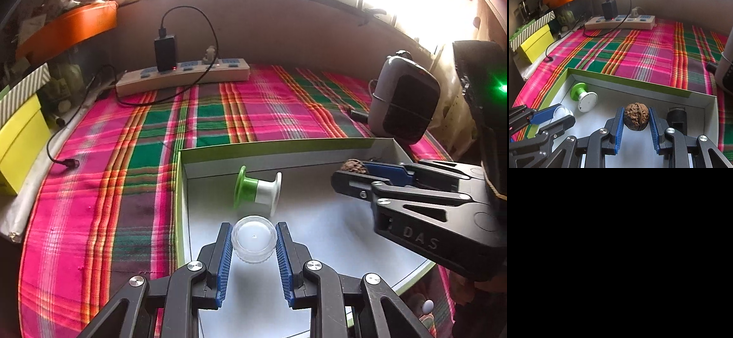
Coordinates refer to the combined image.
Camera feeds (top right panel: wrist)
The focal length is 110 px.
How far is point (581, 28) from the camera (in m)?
0.387
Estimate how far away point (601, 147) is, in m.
0.062
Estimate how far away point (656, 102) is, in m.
0.154
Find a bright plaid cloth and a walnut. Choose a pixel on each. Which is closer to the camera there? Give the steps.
Bright plaid cloth: pixel (645, 56), depth: about 22.3 cm
Walnut: pixel (636, 118), depth: about 10.3 cm
Depths: 10.3 < 22.3
Closer: walnut
